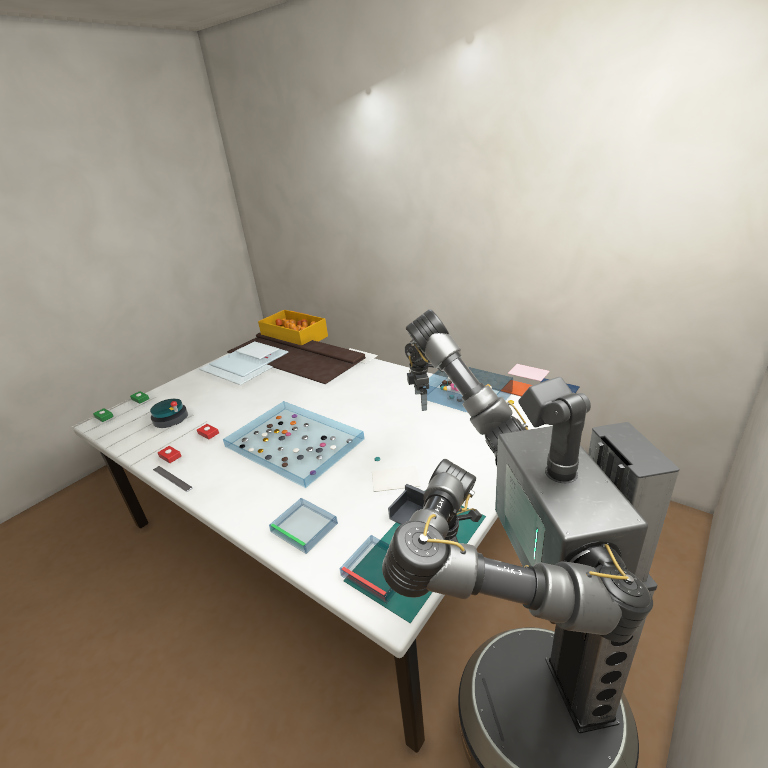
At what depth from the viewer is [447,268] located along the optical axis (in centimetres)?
272.0

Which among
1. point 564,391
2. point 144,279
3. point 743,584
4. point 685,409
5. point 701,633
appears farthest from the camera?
point 144,279

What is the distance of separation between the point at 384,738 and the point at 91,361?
275.2 centimetres

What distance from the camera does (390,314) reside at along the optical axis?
3.150m

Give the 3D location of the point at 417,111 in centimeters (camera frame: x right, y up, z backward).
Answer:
(17.5, 142.3, -241.0)

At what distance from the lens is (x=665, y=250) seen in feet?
6.627

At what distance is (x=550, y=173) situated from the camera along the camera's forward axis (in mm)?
2160

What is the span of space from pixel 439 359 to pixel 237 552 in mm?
1794

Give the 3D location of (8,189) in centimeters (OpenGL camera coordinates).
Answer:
(-202.5, 104.9, -248.8)

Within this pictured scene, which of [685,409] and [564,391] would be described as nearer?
[564,391]

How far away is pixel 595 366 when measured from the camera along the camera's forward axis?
96.20 inches

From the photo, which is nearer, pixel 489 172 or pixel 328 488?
pixel 328 488

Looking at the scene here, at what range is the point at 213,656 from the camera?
1.988m

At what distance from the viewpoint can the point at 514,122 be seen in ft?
7.071

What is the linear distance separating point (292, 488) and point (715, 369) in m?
1.957

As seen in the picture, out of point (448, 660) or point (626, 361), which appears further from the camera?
point (626, 361)

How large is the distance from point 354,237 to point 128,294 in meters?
1.573

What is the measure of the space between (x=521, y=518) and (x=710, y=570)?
1.340m

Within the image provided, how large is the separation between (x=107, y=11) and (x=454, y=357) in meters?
2.750

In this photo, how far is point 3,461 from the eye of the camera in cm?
276.5

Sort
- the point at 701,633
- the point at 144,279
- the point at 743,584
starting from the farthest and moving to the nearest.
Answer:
the point at 144,279 → the point at 701,633 → the point at 743,584

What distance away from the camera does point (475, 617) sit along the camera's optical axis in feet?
6.686

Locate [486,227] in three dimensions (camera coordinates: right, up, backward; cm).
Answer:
(54.8, 83.6, -246.4)
